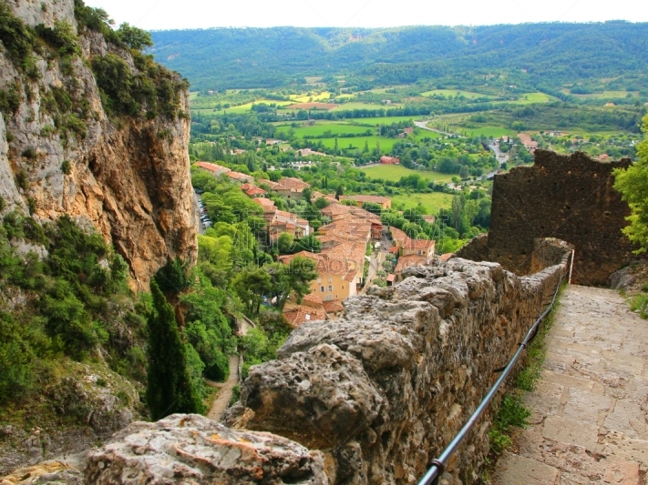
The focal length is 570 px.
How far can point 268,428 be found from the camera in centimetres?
246

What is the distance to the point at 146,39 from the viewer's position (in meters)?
31.3

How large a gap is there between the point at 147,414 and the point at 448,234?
46.4m

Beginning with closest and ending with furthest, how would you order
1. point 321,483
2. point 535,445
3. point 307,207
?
point 321,483 < point 535,445 < point 307,207

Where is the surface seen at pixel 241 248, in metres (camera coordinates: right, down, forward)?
(-7.87, 0.62, 55.01)

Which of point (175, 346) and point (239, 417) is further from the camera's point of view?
point (175, 346)

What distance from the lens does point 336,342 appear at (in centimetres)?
284

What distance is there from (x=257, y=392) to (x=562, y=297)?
10.5 metres

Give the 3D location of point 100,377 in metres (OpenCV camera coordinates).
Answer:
(-8.19, 4.95, 21.16)

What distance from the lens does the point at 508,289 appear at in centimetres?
514

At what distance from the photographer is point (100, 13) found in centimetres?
2787

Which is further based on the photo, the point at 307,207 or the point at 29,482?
the point at 307,207

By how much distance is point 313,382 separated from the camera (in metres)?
2.43

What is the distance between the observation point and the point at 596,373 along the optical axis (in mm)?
6146

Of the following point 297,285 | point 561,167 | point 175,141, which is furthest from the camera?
point 297,285

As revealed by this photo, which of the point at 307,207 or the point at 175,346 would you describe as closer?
the point at 175,346

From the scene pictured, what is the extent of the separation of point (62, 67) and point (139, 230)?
376 inches

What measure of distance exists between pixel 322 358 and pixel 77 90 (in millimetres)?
25530

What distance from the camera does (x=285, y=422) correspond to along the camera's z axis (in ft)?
8.02

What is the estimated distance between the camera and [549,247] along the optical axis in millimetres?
14299

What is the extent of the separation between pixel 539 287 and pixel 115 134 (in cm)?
2527

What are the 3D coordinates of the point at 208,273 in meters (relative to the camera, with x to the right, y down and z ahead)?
(-8.74, 2.35, 43.37)

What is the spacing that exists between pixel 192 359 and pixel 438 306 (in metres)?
25.0
